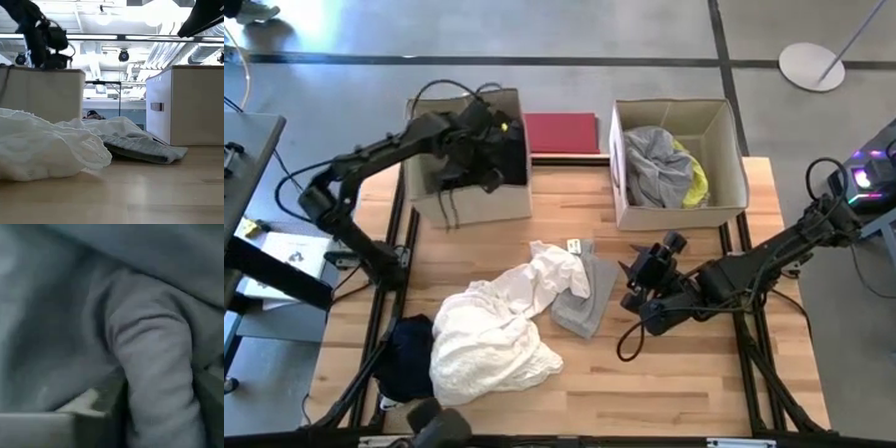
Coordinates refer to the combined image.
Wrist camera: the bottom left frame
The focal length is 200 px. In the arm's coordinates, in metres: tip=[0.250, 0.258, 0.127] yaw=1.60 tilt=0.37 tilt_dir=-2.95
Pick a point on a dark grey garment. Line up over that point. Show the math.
Dark grey garment: at (154, 392)
Spot straight below the gripper: (158, 373)
Offset right in the image ≈ -0.002 m
Offset up in the image ≈ -0.002 m
Image right, in the arm's axes = (cos(yaw), sin(yaw)) = (cos(1.60), sin(1.60)) = (-0.029, 1.000)
Image up, in the arm's axes = (-sin(yaw), cos(yaw)) = (-1.000, -0.029)
Move = offset right · image right + offset up · image up = -0.002 · (-0.029, 1.000) + (-0.002) · (-1.000, -0.029) = (0.002, -0.002) m
New position = tip + move = (0.250, 0.258) + (0.002, -0.002) = (0.252, 0.256) m
Length of the move = √(0.002² + (-0.002)²) = 0.003 m
Already lined up (within 0.02 m)? 0.003 < 0.02, so yes
